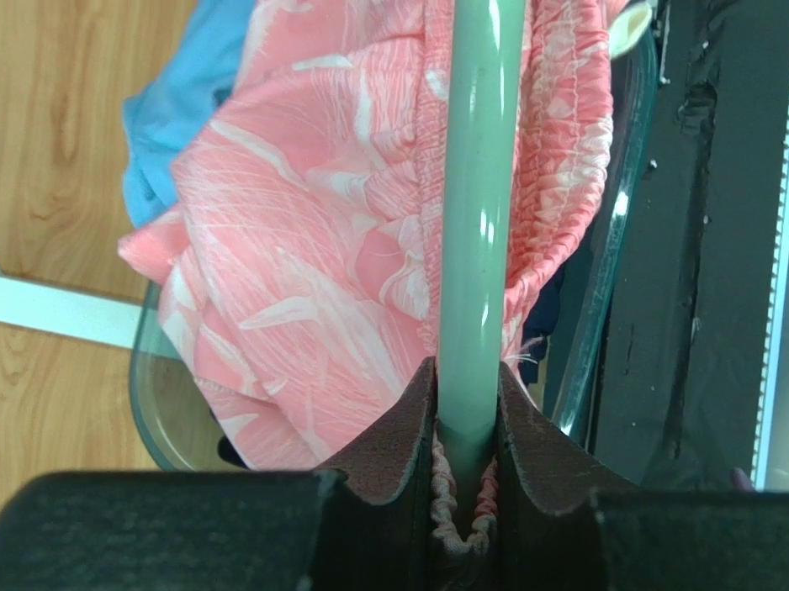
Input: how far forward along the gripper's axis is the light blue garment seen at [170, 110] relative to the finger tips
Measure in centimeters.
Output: The light blue garment seen at [170, 110] is 18.2 cm ahead.
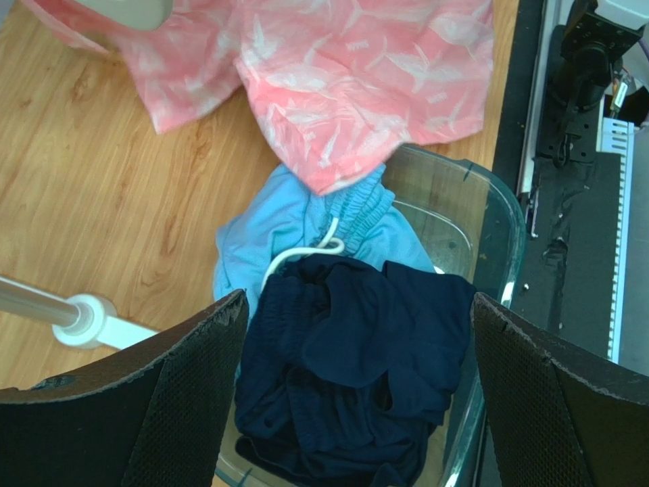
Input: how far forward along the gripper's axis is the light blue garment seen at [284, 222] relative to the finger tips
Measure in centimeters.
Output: The light blue garment seen at [284, 222] is 20.3 cm ahead.
